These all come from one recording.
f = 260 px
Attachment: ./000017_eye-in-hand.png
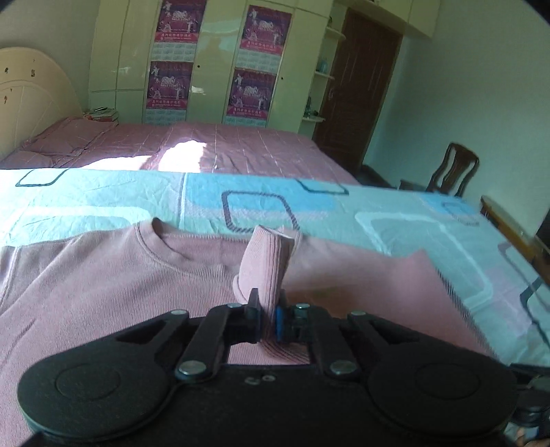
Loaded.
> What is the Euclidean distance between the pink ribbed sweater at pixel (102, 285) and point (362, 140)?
About 3.52 m
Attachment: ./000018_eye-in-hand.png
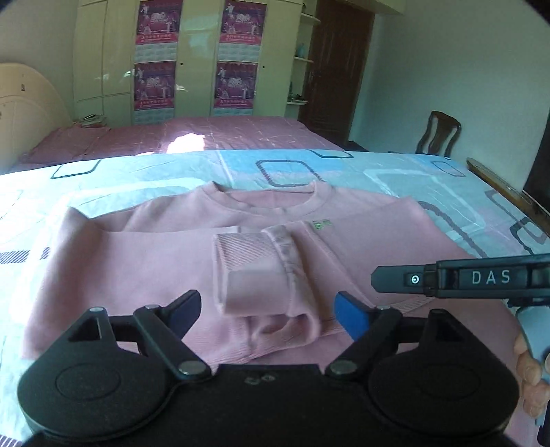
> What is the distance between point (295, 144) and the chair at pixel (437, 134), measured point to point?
About 1.78 m
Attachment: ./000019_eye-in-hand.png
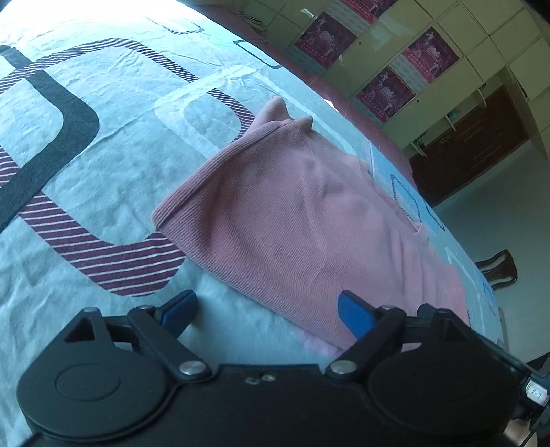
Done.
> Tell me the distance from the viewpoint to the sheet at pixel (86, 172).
About 0.14 m
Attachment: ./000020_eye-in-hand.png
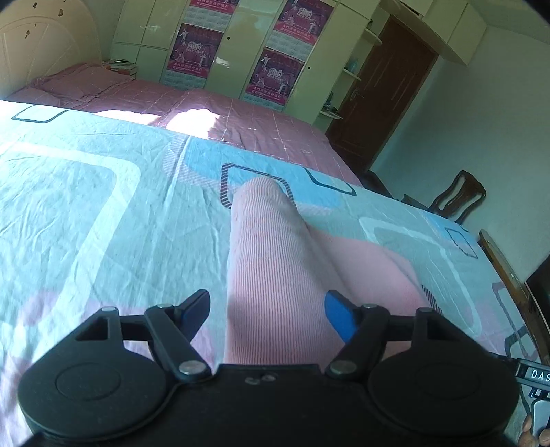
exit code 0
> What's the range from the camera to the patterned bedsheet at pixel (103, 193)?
About 0.23 m
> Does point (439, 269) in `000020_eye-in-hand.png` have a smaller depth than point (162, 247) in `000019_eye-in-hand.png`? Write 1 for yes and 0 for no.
0
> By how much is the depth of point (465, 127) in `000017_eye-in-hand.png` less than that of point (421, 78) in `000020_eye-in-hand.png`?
0.63 m
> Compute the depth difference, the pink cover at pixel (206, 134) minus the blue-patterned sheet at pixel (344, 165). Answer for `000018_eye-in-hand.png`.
About 0.83 m
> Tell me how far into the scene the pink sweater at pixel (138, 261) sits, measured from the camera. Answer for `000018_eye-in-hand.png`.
About 0.22 m
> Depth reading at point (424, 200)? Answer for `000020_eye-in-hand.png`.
About 2.42 m
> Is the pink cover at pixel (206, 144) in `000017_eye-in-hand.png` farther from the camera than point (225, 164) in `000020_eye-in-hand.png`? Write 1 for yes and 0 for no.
1
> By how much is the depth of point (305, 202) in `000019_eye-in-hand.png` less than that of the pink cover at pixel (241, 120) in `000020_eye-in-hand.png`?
1.03 m
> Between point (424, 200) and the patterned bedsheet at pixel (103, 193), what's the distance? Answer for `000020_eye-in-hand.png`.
About 2.90 m
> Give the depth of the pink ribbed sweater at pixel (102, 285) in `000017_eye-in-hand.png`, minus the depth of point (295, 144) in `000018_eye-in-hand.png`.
-1.07 m
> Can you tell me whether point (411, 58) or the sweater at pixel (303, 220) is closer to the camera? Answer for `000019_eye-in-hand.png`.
The sweater at pixel (303, 220)
